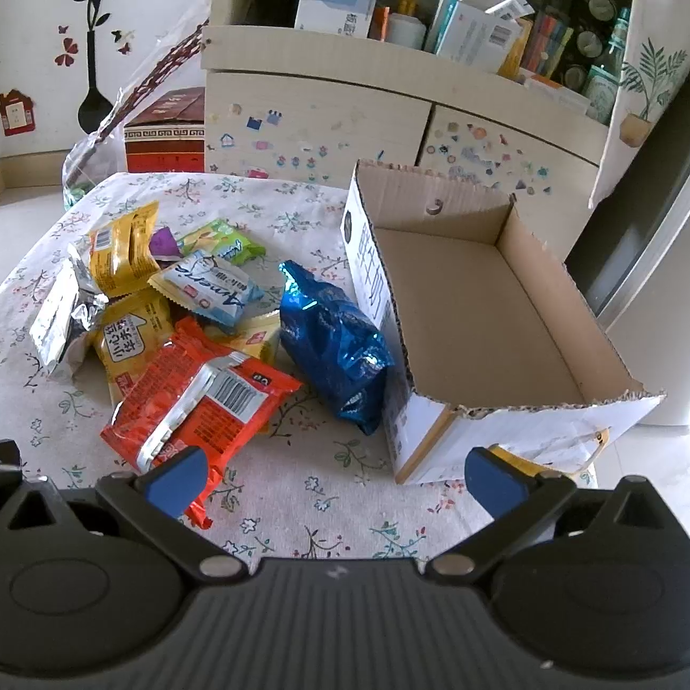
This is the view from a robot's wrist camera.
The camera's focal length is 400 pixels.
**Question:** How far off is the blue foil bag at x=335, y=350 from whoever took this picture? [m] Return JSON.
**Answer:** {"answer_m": 0.22}

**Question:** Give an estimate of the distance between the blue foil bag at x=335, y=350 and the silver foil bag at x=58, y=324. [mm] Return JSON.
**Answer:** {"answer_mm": 191}

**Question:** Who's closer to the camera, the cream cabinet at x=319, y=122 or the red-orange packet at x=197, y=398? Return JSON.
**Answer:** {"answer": "red-orange packet"}

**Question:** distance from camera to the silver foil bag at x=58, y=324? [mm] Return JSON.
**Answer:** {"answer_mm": 222}

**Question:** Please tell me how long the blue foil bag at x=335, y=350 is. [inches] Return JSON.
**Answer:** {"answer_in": 4}

